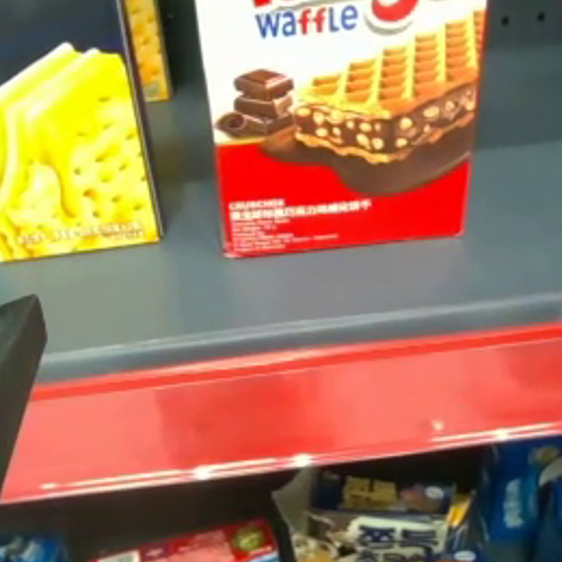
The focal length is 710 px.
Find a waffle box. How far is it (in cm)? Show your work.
Pixel: (342, 48)
Edges: (212, 114), (474, 114)
Span in pixels = 474 − 212 = 262 px
Actual span ≈ 9.6 cm
Distance = focal length × actual span / span in pixels = 710 × 9.6 / 262 = 26.0 cm
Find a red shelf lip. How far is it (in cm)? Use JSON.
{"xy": [256, 413], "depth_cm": 25.1}
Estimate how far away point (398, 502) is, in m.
0.530
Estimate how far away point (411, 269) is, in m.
0.278
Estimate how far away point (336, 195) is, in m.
0.278
